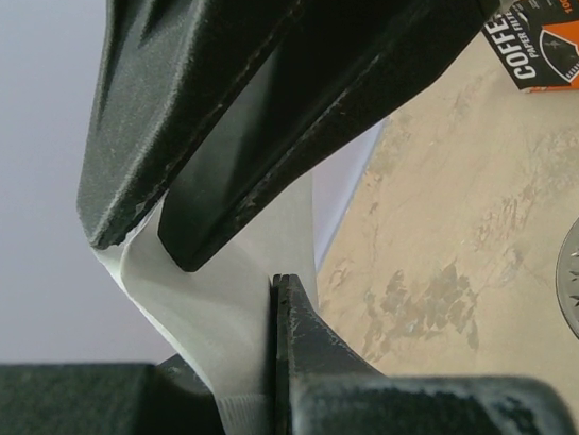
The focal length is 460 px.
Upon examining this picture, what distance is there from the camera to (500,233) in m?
0.518

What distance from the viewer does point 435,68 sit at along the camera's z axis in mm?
92

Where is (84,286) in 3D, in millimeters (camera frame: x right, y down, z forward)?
(-274, 92, 620)

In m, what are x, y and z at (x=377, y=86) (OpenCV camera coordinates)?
(0.017, -0.025, 0.086)

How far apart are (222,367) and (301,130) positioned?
0.146ft

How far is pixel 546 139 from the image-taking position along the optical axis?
53.3 centimetres

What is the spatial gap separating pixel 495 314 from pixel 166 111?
48.2 cm

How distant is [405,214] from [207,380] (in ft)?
2.051

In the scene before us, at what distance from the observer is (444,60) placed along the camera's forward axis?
3.62 inches

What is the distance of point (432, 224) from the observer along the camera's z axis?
2.008 ft

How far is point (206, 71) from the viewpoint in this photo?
0.067 m

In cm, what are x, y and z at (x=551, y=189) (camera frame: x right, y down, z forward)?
(29.1, -3.1, 49.2)

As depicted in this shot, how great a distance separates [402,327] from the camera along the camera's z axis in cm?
56.6

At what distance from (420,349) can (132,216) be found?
510 millimetres

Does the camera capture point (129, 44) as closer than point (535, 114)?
Yes

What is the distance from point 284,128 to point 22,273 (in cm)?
60.7

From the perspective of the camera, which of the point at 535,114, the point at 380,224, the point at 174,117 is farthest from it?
the point at 380,224

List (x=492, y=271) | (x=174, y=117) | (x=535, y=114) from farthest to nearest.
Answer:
(x=535, y=114), (x=492, y=271), (x=174, y=117)

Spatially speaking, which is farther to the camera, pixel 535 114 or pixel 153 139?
pixel 535 114

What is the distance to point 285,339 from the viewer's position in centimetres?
9.4

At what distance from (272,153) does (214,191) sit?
14 millimetres

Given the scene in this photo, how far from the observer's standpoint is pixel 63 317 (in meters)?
0.609

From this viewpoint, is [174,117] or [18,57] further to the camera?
[18,57]
